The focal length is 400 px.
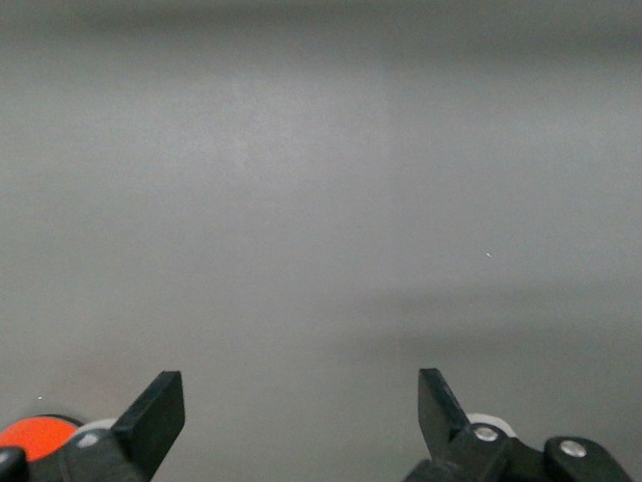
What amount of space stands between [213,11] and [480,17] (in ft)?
1.20

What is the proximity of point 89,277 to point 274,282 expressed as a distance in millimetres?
280

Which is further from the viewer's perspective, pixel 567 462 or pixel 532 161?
pixel 532 161

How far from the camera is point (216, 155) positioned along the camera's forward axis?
0.57 meters

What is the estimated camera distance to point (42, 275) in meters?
0.61

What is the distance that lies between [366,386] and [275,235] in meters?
0.26

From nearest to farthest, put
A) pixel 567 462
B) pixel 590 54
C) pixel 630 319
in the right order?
pixel 567 462, pixel 590 54, pixel 630 319

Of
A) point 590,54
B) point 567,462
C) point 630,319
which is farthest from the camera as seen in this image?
point 630,319

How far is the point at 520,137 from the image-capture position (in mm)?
552

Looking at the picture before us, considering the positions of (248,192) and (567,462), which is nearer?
(567,462)

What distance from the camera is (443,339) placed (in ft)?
1.93

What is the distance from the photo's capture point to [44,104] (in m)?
0.58

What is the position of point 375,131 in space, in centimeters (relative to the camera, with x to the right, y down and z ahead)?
(7.6, -15.3, 56.1)

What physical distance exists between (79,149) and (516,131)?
0.62 metres

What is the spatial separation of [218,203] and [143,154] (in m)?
0.13

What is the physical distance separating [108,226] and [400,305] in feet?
1.46

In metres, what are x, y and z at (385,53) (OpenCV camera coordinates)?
(0.089, -0.257, 0.550)

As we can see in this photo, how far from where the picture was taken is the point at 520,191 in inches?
22.05

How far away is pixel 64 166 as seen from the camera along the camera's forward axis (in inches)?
23.15

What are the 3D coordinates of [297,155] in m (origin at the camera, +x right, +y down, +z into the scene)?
(-0.033, -0.121, 0.570)

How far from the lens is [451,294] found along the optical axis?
0.58 meters

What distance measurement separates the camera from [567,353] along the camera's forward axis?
580mm

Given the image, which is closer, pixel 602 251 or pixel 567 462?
pixel 567 462
